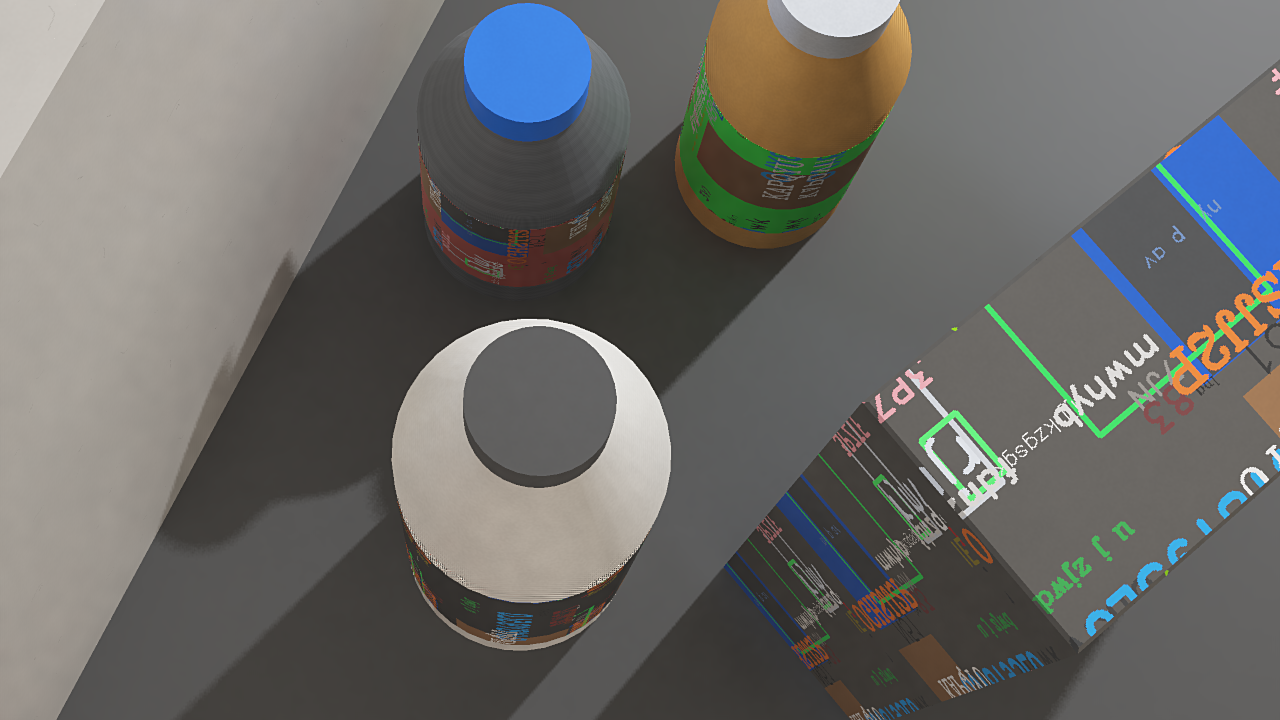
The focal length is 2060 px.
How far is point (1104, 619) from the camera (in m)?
0.36
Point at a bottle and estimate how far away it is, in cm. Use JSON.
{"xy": [527, 479], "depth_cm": 40.1}
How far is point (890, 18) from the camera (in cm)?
47.7
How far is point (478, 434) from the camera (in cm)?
39.8
